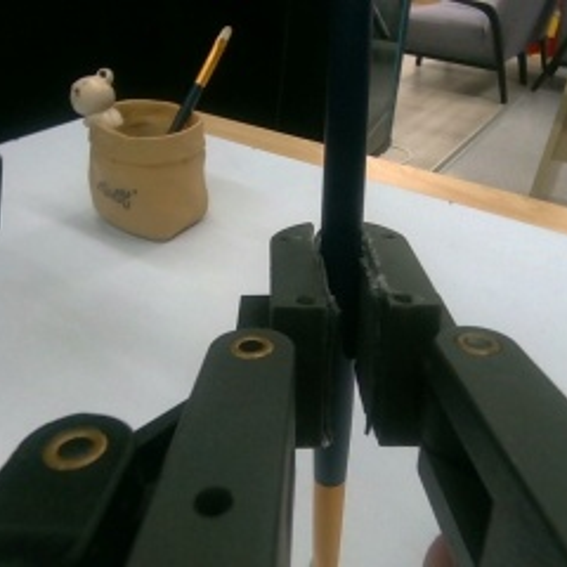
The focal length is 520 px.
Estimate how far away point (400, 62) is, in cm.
198.6
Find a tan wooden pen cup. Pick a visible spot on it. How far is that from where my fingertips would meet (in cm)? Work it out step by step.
Where the fingertips would meet: pixel (337, 313), depth ~ 11.2 cm
Tan wooden pen cup: pixel (145, 161), depth ~ 32.6 cm
Ahead = object depth - fingertip depth = 32.6 - 11.2 = 21.4 cm
Right of the fingertips ~ -10.5 cm
Down from the fingertips ~ -8.4 cm
Straight-line distance = sqrt(ahead**2 + right**2 + down**2) = sqrt(21.4**2 + (-10.5)**2 + (-8.4)**2) = 25.3 cm
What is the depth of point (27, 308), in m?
0.298
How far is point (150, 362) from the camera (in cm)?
26.8
